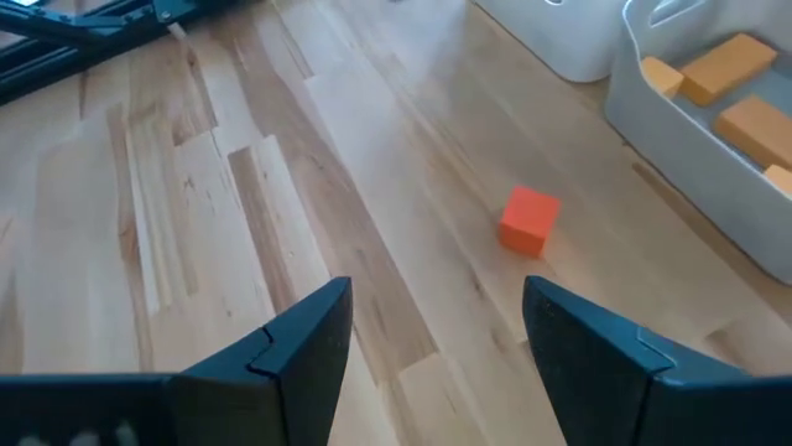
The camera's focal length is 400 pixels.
Q1. Estimate the distance between the fingertips and the orange block at column 532, row 206. Give it in millimeters. A rough figure will do. Format: JSON
A1. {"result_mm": 157}

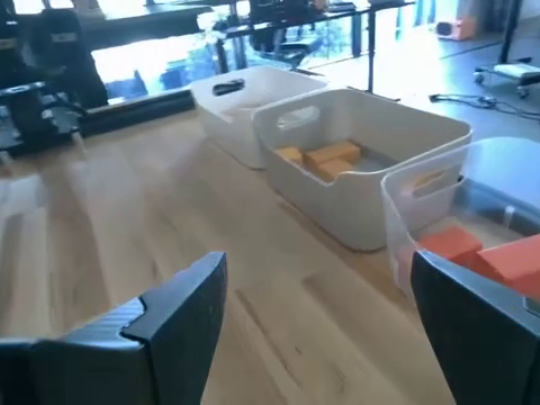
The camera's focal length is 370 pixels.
Q2. Estimate the distance between the fingertips and the orange block at column 534, row 263. Give it in millimeters. A rough figure will do. Format: JSON
A2. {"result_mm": 199}

